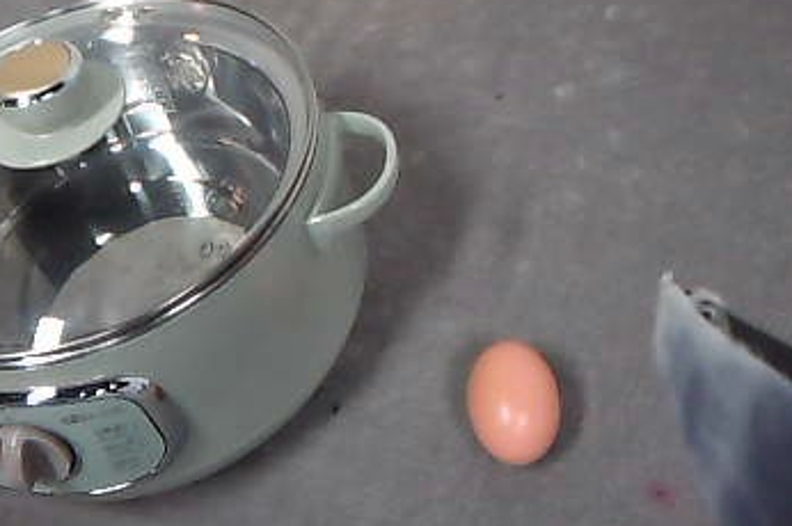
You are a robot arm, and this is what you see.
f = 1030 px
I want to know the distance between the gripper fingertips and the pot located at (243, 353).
327 millimeters
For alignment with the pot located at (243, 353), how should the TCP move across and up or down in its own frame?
36 millimeters left; 188 millimeters down
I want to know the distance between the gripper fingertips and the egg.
361 millimeters
